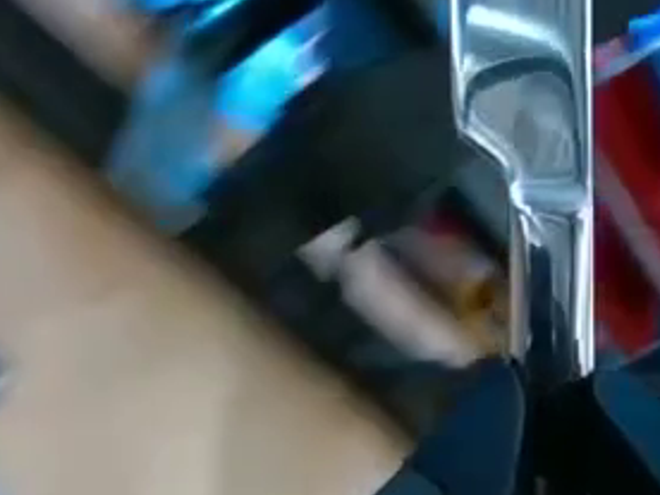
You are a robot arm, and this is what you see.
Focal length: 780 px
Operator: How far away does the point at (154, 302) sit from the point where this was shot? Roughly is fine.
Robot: 398 millimetres
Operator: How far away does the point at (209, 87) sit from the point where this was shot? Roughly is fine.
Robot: 483 millimetres
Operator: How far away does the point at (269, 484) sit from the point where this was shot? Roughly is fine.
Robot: 396 millimetres
